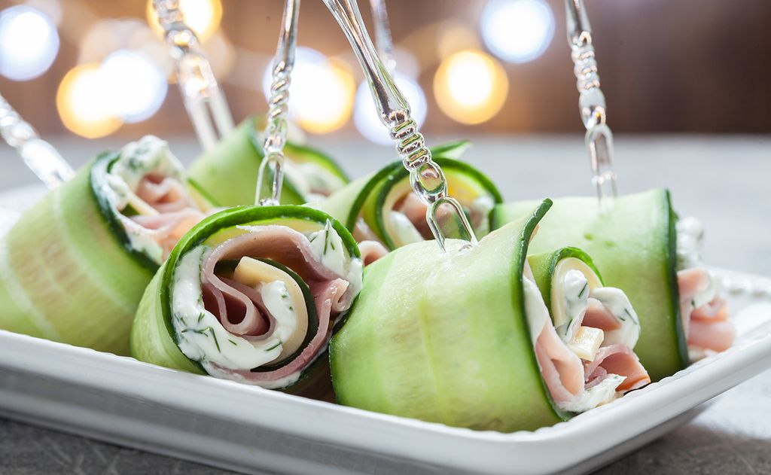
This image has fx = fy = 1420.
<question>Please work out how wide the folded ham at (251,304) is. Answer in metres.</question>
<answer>0.026 metres</answer>
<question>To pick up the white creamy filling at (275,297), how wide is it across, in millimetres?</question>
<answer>34 millimetres</answer>
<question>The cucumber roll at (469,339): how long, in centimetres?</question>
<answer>4.9 centimetres</answer>
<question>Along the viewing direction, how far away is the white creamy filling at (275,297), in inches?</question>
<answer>9.5 inches</answer>
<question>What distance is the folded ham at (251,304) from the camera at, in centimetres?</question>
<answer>24.3 centimetres</answer>
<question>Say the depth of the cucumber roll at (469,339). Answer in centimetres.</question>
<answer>23.0 centimetres</answer>
